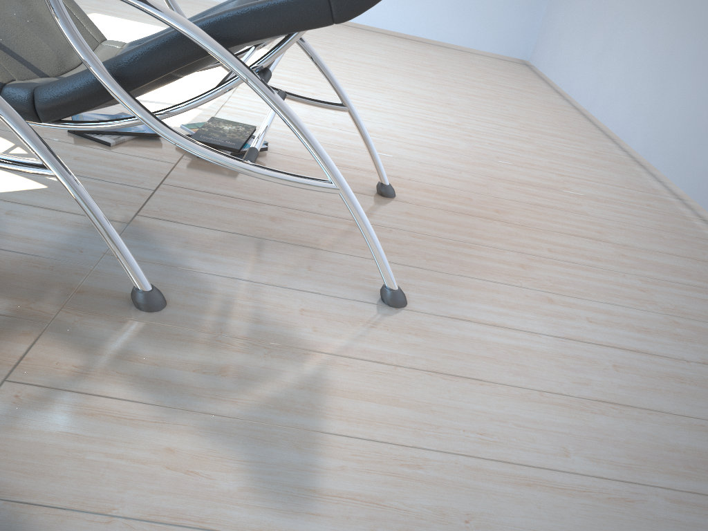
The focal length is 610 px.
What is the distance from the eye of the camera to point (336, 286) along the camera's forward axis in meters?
1.68

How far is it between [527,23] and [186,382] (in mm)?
5637

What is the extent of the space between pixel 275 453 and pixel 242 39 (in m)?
0.90

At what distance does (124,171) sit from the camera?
205 cm

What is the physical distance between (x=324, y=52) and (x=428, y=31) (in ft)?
5.89

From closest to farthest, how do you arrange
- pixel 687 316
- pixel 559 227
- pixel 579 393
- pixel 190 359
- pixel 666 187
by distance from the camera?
pixel 190 359, pixel 579 393, pixel 687 316, pixel 559 227, pixel 666 187

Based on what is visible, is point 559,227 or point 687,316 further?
point 559,227

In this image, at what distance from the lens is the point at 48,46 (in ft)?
5.73

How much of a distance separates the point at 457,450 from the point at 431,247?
0.90 m

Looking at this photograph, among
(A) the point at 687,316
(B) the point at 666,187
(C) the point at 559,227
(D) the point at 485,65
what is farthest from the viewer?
(D) the point at 485,65

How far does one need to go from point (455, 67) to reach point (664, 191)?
8.03 feet

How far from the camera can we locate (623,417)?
1432 millimetres

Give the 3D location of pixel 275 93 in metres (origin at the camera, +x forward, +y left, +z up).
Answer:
(1.41, 0.18, 0.39)

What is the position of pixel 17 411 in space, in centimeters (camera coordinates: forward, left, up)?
(109, 60, -26)

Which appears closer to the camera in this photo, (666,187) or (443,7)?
(666,187)

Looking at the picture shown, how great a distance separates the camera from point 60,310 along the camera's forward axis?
4.45 feet

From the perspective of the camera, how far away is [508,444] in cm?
127

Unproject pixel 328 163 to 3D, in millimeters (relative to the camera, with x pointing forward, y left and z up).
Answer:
(1476, 62, 246)

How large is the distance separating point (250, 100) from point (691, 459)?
246 cm

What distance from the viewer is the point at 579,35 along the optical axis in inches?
190

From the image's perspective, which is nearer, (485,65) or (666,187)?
(666,187)

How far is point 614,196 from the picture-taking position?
291 cm

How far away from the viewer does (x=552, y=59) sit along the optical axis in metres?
5.33
